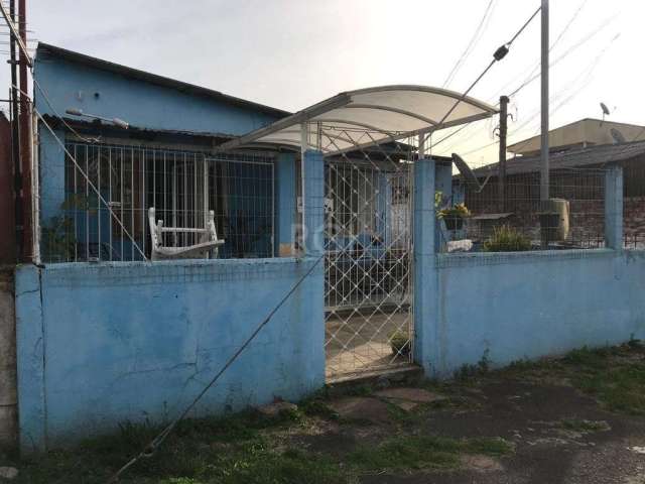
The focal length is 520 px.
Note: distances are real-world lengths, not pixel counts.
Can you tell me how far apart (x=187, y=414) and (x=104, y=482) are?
0.98 meters

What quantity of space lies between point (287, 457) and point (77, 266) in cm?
202

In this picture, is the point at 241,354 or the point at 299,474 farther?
the point at 241,354

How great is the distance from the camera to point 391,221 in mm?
5867

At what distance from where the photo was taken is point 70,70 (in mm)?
7469

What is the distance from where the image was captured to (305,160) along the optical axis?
4746 mm

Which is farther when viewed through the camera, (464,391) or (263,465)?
(464,391)

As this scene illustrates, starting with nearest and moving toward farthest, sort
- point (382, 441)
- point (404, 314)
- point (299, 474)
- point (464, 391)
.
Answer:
point (299, 474), point (382, 441), point (464, 391), point (404, 314)

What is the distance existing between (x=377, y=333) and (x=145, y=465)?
3.65 metres

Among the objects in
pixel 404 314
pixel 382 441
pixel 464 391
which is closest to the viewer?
pixel 382 441

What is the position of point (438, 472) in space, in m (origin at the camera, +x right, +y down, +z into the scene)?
(0.80, 1.57, 3.54)

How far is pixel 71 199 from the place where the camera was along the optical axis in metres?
5.06

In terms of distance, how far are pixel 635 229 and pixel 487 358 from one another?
795 centimetres

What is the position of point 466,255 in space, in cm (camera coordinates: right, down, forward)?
(157, 15, 566)

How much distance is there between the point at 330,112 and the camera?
5.11m

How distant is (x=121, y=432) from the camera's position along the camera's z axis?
3801mm

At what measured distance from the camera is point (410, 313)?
5523 millimetres

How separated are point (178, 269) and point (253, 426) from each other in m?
1.39

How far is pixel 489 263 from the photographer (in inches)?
230

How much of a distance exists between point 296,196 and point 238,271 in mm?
4282

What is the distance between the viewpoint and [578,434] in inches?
169

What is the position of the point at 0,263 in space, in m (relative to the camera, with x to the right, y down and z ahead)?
(-2.45, 0.16, 3.95)

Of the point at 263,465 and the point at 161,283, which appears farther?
the point at 161,283
